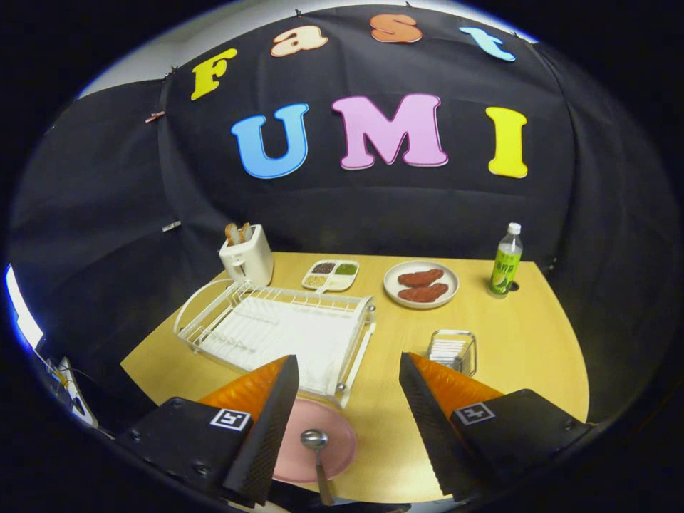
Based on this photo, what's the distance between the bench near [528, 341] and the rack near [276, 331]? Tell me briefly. From the bench near [528, 341] to the rack near [276, 331] it is 56.8 centimetres.
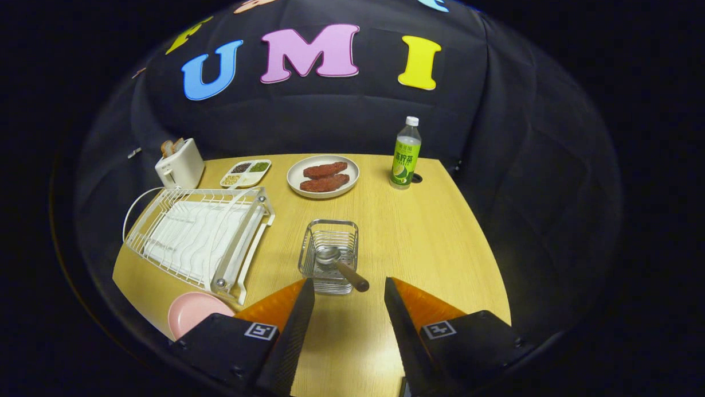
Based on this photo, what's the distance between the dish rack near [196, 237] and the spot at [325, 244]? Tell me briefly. From the dish rack near [196, 237] to the spot at [325, 244] it is 33.9 centimetres.
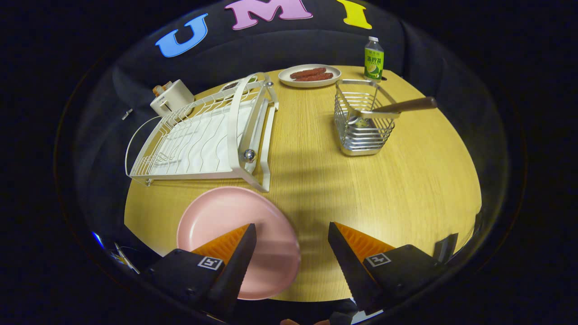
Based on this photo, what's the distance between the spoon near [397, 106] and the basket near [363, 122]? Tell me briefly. From the spoon near [397, 106] to the basket near [363, 122] it is 12.5 centimetres.
